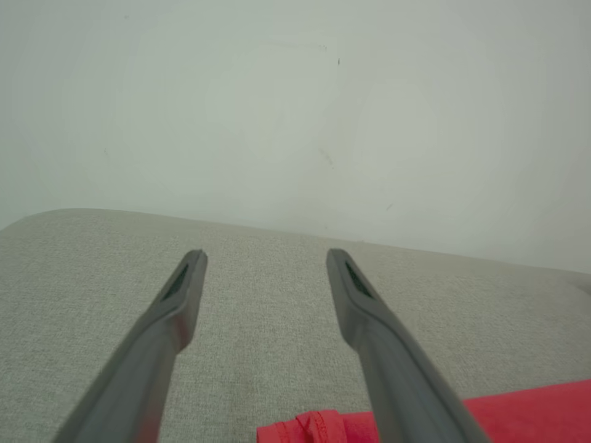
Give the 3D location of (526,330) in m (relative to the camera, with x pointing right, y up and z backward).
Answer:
(0.231, -0.110, -0.333)

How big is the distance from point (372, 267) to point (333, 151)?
289mm

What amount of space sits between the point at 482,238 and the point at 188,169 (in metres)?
0.668

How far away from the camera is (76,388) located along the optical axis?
0.586 ft

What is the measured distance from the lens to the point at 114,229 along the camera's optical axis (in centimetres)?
35.3

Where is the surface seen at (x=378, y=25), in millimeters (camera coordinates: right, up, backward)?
(134, 320, -501)

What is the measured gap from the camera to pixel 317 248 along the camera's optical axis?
15.48 inches

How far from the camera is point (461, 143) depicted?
2.043 feet

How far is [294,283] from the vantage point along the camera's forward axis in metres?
0.310

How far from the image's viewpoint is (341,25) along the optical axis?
0.495 meters

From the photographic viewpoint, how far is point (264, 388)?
8.08 inches

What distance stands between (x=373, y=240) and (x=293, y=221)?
7.32 inches

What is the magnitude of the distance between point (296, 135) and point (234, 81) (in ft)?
0.483

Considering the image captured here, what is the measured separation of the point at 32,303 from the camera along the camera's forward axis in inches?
8.97

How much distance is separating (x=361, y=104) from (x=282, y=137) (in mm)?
154

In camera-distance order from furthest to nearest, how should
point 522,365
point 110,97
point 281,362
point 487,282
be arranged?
point 110,97 → point 487,282 → point 522,365 → point 281,362

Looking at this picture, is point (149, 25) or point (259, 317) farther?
point (149, 25)

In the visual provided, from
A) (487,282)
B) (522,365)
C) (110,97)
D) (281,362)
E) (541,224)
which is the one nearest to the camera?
(281,362)

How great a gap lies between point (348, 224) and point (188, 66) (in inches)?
17.50

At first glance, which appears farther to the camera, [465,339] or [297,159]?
[297,159]

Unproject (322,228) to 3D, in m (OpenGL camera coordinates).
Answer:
(0.055, -0.015, -0.675)

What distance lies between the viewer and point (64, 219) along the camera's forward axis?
1.166 feet

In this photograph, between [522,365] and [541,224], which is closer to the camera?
[522,365]
